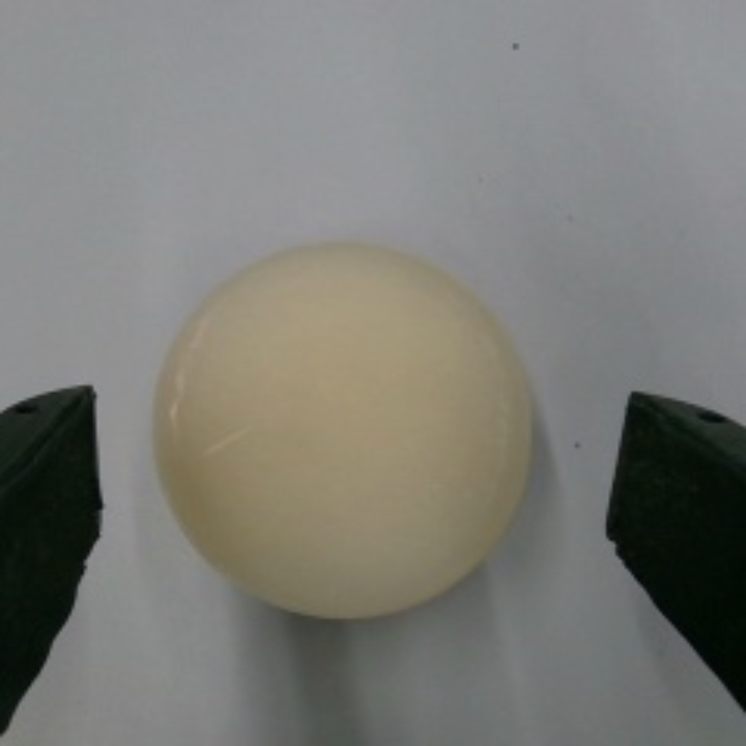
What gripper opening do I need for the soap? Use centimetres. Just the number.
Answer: 6.3
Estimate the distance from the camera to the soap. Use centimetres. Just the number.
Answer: 10.8
